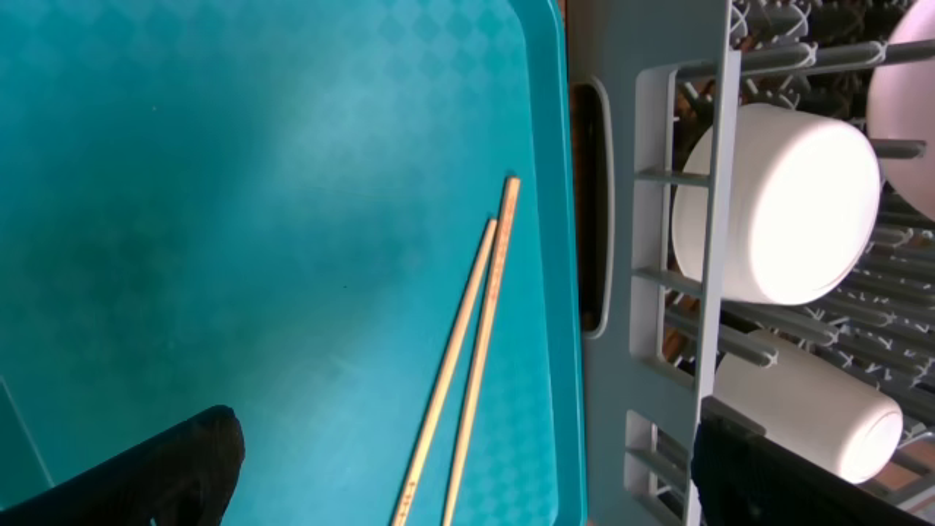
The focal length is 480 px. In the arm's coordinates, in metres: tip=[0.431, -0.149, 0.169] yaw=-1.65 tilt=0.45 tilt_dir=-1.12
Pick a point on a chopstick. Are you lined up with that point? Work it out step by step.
Chopstick: at (427, 433)
Where the gripper would land: (343, 255)
Error right in the picture ≈ 0.044 m
Error up in the picture ≈ -0.116 m
Picture right, in the arm's axes = (cos(yaw), sin(yaw)) = (cos(-1.65), sin(-1.65)) = (-0.079, -0.997)
Picture up, in the arm's axes = (-sin(yaw), cos(yaw)) = (0.997, -0.079)
Move = error right × picture right + error up × picture up = 0.044 × (-0.079, -0.997) + (-0.116) × (0.997, -0.079) = (-0.119, -0.035) m
Goal = tip + move = (0.431, -0.149) + (-0.119, -0.035) = (0.312, -0.184) m
Length of the move = √((-0.119)² + (-0.035)²) = 0.124 m
Lined up (within 0.02 m)? 0.124 ≥ 0.02, so no
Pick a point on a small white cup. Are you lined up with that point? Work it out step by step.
Small white cup: at (807, 168)
Where the gripper would land: (343, 255)
Error right in the picture ≈ 0.209 m
Error up in the picture ≈ 0.049 m
Picture right, in the arm's axes = (cos(yaw), sin(yaw)) = (cos(-1.65), sin(-1.65)) = (-0.079, -0.997)
Picture up, in the arm's axes = (-sin(yaw), cos(yaw)) = (0.997, -0.079)
Move = error right × picture right + error up × picture up = 0.209 × (-0.079, -0.997) + 0.049 × (0.997, -0.079) = (0.032, -0.212) m
Goal = tip + move = (0.431, -0.149) + (0.032, -0.212) = (0.463, -0.361) m
Length of the move = √(0.032² + (-0.212)²) = 0.214 m
Lined up (within 0.02 m)? 0.214 ≥ 0.02, so no
